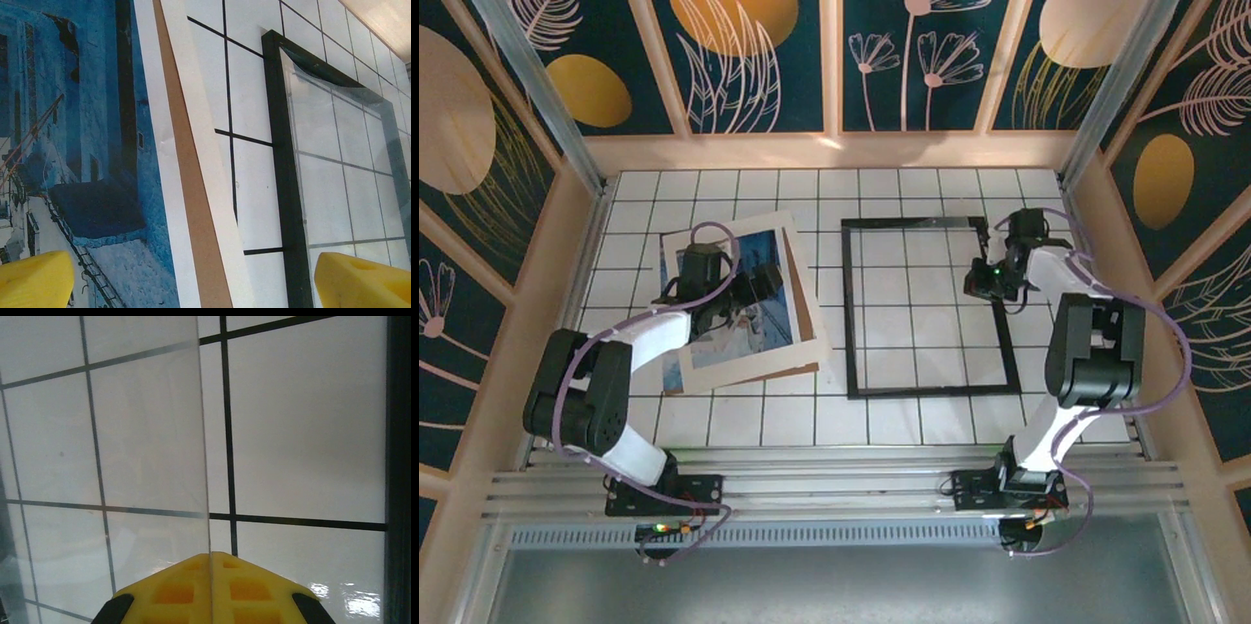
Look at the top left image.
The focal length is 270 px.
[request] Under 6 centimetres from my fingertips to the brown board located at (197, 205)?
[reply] no
